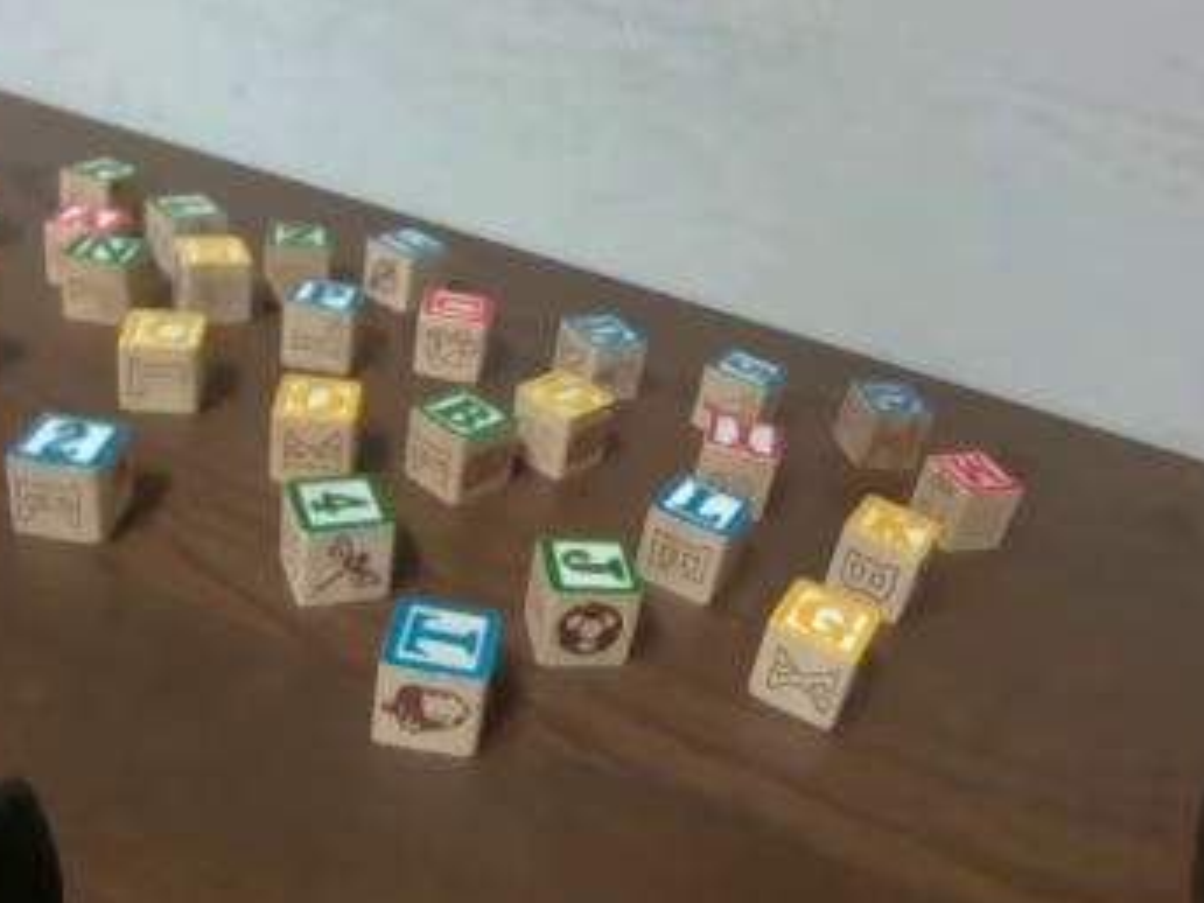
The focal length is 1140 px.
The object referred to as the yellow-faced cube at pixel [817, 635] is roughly 42 millimetres long.
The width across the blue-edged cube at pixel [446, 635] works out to 31 millimetres.
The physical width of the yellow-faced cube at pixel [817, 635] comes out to 29 millimetres.
